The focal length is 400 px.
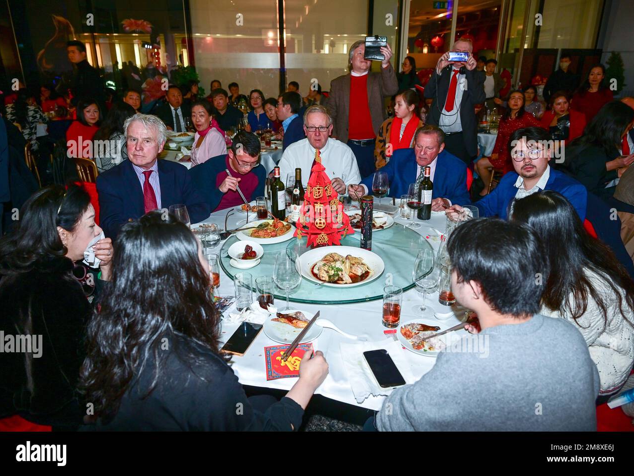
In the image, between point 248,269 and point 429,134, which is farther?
point 429,134

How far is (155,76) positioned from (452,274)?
395 inches

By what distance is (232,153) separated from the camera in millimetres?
3330

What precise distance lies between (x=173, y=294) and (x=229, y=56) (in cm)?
970

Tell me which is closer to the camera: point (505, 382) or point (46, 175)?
point (505, 382)

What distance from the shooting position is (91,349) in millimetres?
1241

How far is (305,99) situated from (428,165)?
18.0 ft

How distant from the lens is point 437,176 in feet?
11.2

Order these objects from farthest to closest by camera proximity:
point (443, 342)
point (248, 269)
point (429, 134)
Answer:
point (429, 134), point (248, 269), point (443, 342)

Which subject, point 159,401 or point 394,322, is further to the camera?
point 394,322

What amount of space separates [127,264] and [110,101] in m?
6.92

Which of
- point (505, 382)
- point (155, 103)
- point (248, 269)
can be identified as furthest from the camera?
point (155, 103)

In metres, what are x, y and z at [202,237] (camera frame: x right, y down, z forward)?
(-0.68, 0.00, 2.35)

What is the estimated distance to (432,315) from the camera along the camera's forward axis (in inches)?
69.0

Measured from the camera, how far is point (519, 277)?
1157mm

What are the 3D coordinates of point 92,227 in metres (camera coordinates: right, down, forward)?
(-1.02, -0.05, 1.80)

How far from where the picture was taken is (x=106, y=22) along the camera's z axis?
8.95m

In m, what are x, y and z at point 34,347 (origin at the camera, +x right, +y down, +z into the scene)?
(-0.99, 0.38, 1.38)

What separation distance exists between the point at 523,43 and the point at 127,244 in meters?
12.0

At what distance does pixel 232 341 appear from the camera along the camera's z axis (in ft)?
5.17

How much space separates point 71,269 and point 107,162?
3112 mm

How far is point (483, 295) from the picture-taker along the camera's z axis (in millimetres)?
1215

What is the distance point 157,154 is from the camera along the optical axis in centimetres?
285
